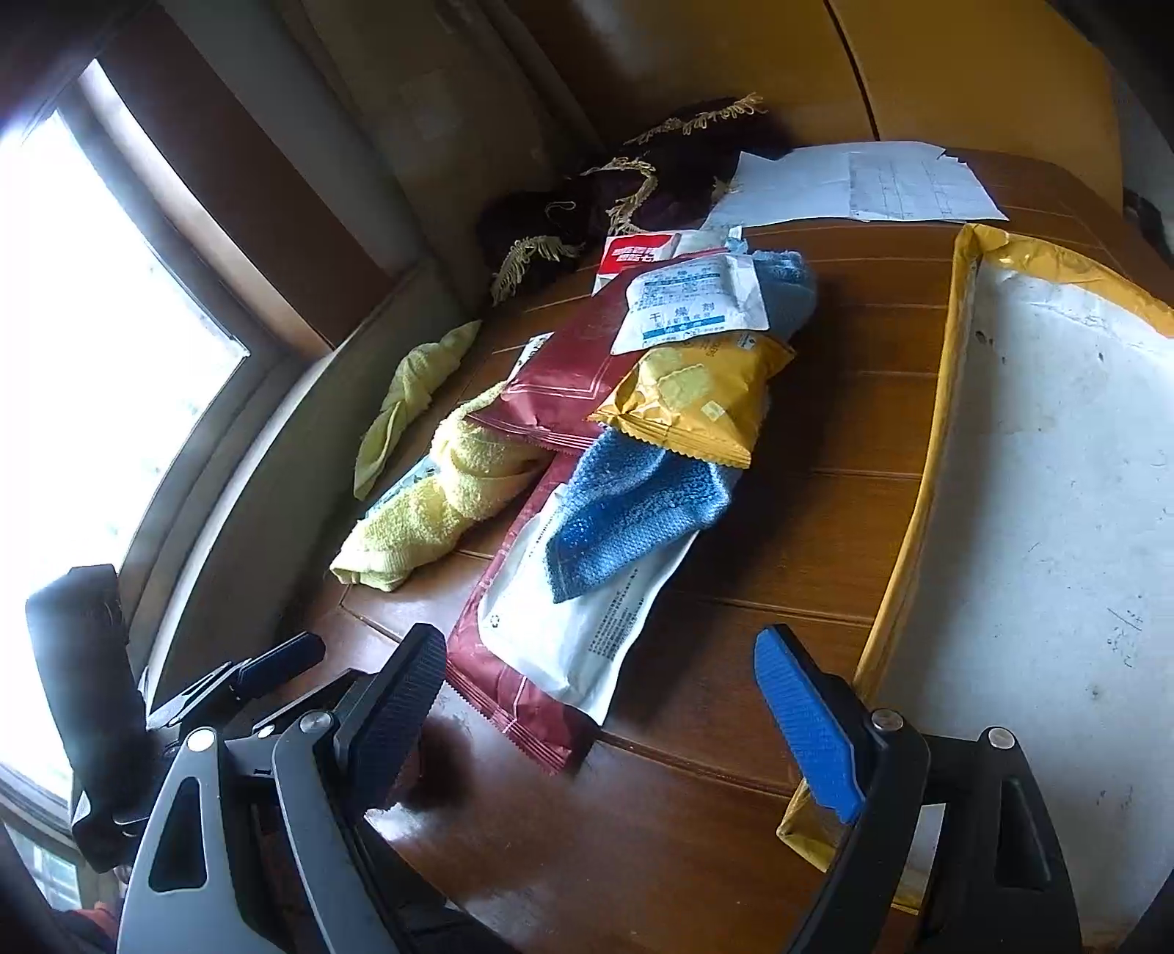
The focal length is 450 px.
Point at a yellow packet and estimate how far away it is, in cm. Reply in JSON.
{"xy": [695, 398], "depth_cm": 16.0}
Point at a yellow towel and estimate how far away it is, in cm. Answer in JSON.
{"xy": [483, 468], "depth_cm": 22.3}
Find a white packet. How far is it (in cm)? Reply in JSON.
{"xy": [687, 299], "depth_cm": 17.7}
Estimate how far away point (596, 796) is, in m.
0.144
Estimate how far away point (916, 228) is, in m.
0.235
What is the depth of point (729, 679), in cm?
14.9
